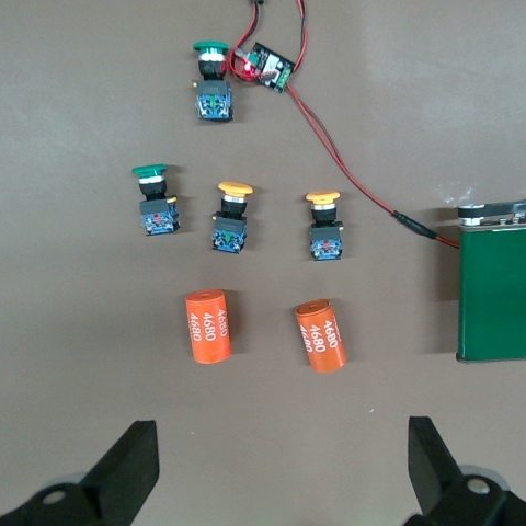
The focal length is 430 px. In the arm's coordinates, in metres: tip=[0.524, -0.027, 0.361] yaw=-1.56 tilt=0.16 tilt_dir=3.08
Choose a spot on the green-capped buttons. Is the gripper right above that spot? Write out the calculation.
Green-capped buttons: at (153, 199)
Spot straight below the gripper: (307, 243)
Offset right in the image: about -0.173 m
Offset up in the image: about 0.059 m
Image right, in the arm's axes = (cos(yaw), sin(yaw)) = (cos(-1.56), sin(-1.56)) = (0.011, -1.000)
Image up, in the arm's axes = (-sin(yaw), cos(yaw)) = (1.000, 0.011)
Move = offset right * image right + offset up * image up = -0.173 * (0.011, -1.000) + 0.059 * (1.000, 0.011) = (0.057, 0.174) m
Goal = tip + move = (0.524, -0.027) + (0.057, 0.174) = (0.581, 0.147) m
Length of the move = sqrt(0.057^2 + 0.174^2) = 0.183 m
Lined up (within 0.02 m)? 0.183 >= 0.02, so no
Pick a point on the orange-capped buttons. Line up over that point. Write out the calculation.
Orange-capped buttons: at (233, 217)
Spot straight below the gripper: (307, 243)
Offset right in the image: about -0.083 m
Offset up in the image: about 0.037 m
Image right, in the arm's axes = (cos(yaw), sin(yaw)) = (cos(-1.56), sin(-1.56)) = (0.011, -1.000)
Image up, in the arm's axes = (-sin(yaw), cos(yaw)) = (1.000, 0.011)
Move = offset right * image right + offset up * image up = -0.083 * (0.011, -1.000) + 0.037 * (1.000, 0.011) = (0.036, 0.083) m
Goal = tip + move = (0.524, -0.027) + (0.036, 0.083) = (0.560, 0.056) m
Length of the move = sqrt(0.036^2 + 0.083^2) = 0.090 m
Already lined up (within 0.02 m)? 0.090 >= 0.02, so no
